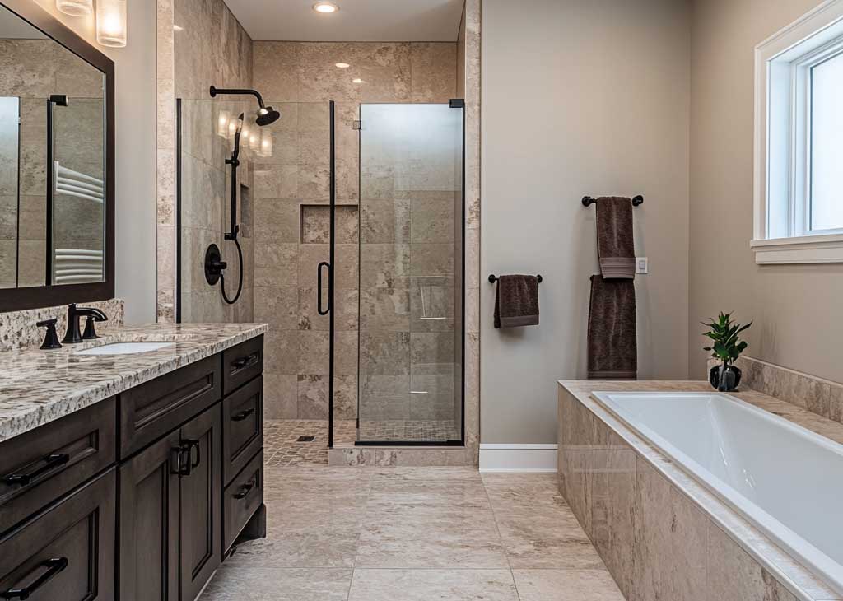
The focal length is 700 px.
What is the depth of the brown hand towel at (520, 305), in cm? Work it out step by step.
Endpoints: (517, 274), (517, 327)
Actual size ≈ 27.9 cm
Size in the image = 327 - 274 = 53 px
Depth = focal length · actual size / size in the image = 700 · 27.9 / 53 = 368.5 cm
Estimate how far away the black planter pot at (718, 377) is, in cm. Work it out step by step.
Endpoints: (708, 377), (741, 377)
Actual size ≈ 14.8 cm
Size in the image = 741 - 708 = 33 px
Depth = focal length · actual size / size in the image = 700 · 14.8 / 33 = 313.9 cm
